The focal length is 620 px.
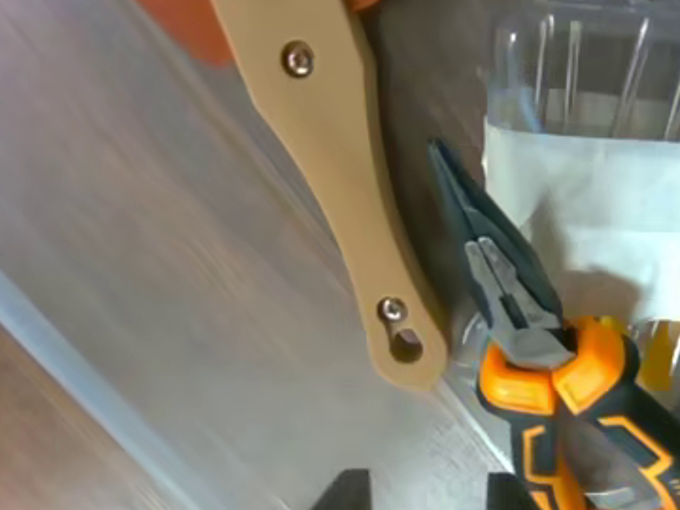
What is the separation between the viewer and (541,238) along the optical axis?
149 mm

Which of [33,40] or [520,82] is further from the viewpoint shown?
[33,40]

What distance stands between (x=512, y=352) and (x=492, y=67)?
3.29 inches

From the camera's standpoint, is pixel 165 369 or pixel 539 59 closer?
pixel 539 59

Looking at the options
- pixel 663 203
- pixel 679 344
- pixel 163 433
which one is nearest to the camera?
pixel 663 203

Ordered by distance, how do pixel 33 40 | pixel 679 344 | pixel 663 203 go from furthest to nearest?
1. pixel 33 40
2. pixel 679 344
3. pixel 663 203

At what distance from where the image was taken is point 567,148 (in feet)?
0.459

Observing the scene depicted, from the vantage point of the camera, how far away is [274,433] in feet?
0.809

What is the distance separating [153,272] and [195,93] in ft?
0.226

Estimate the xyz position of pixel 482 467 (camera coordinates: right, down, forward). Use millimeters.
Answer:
(54, 81, 225)

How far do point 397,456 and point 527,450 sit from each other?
0.076 metres

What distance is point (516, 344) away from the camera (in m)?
0.146

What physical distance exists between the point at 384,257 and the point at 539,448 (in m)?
0.071

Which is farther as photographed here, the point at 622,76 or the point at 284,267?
the point at 284,267

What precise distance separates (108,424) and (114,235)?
0.087 meters

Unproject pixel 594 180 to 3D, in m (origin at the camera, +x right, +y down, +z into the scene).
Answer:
(0.061, -0.018, 0.141)

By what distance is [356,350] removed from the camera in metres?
0.223

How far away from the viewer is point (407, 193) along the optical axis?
7.70 inches

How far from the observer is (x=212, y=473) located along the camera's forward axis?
0.263 meters

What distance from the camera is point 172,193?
0.725 ft

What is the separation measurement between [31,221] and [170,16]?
0.102 metres

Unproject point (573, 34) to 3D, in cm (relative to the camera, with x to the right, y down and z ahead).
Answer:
(6.0, -5.7, 15.3)

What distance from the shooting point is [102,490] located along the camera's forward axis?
0.932 ft
